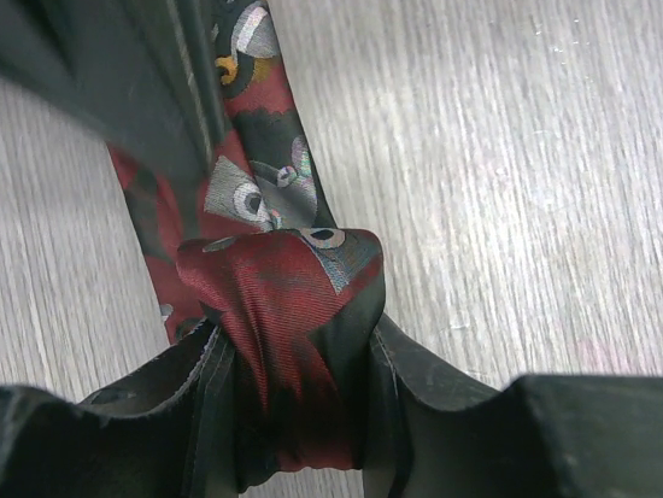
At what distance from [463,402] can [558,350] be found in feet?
0.35

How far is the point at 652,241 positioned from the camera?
155mm

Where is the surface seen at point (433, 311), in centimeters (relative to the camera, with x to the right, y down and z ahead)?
(3.4, 2.1, 16.1)

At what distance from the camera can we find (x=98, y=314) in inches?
6.72

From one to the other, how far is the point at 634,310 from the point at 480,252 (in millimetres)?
52

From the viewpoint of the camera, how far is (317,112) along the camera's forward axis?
163 millimetres

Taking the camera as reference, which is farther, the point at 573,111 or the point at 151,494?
the point at 573,111

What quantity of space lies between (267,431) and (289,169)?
82 mm

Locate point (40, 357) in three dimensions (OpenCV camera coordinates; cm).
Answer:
(-11.0, 4.1, 17.3)

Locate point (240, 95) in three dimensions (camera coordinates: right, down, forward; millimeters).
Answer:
(-30, -51, 155)

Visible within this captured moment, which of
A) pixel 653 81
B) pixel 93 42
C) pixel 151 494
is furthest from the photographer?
pixel 653 81

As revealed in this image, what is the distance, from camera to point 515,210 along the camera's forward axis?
0.16m

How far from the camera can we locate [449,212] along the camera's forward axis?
6.31 inches

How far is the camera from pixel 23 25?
0.292 ft

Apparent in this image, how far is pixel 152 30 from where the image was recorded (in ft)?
0.28

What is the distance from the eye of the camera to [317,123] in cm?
16.3

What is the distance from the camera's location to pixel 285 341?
0.11 metres

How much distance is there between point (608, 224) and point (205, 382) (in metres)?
0.14

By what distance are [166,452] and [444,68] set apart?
0.14 metres

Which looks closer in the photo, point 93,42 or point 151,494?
point 151,494

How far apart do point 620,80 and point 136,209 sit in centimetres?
16.7

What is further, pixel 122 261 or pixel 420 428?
pixel 122 261

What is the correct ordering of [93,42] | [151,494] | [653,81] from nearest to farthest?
1. [151,494]
2. [93,42]
3. [653,81]
